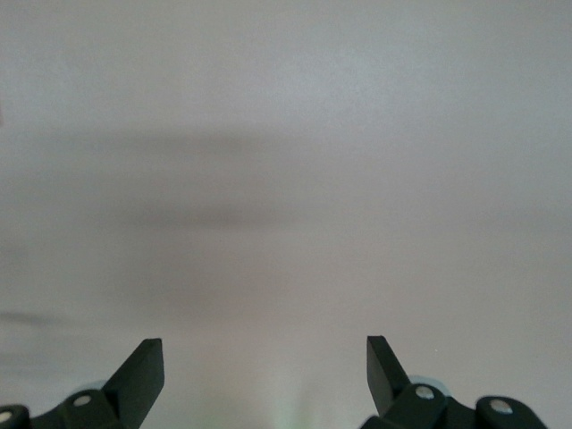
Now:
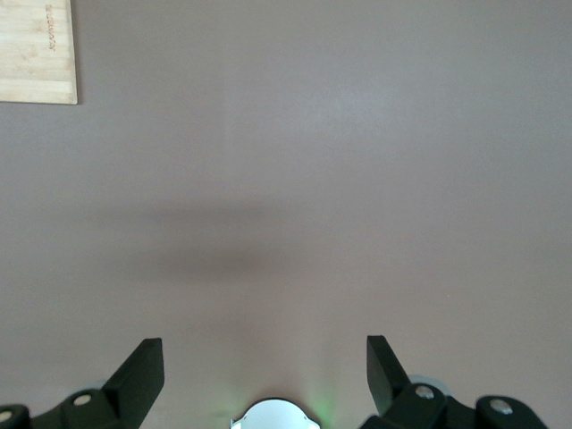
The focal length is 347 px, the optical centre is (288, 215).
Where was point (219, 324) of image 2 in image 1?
[180, 376]
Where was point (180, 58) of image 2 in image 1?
[124, 73]
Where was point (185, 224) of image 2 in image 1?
[137, 270]
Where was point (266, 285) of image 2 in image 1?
[233, 336]
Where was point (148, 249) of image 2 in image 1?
[95, 296]
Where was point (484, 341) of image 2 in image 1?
[469, 394]
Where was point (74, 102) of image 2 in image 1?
out of view
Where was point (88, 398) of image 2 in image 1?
on the gripper
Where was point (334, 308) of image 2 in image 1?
[309, 361]
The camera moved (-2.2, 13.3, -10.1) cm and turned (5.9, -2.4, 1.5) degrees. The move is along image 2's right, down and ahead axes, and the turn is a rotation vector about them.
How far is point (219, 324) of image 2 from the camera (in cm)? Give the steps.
In image 1: (180, 376)
Lens distortion: small
With the camera's turn undone = (180, 376) rotated by (-5.9, 2.4, -1.5) degrees = (195, 422)
Parallax in y = 422 - 324 = 98 px
Pixels from centre = 422 - 215 = 207 px
Depth = (focal length * move down - pixels from centre * move ahead) / parallax = (347 * 13.3 - 207 * (-10.1)) / 98 = (4615.1 - (-2090.7)) / 98 = 6705.8 / 98 = 68.4 cm
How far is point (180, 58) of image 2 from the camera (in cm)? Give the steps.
In image 1: (124, 73)
Lens distortion: small
With the camera's turn undone = (124, 73) rotated by (-5.9, 2.4, -1.5) degrees = (144, 119)
Parallax in y = 119 - 58 = 61 px
Pixels from centre = 119 - 215 = -96 px
Depth = (focal length * move down - pixels from centre * move ahead) / parallax = (347 * 13.3 - (-96) * (-10.1)) / 61 = (4615.1 - 969.6) / 61 = 3645.5 / 61 = 59.8 cm
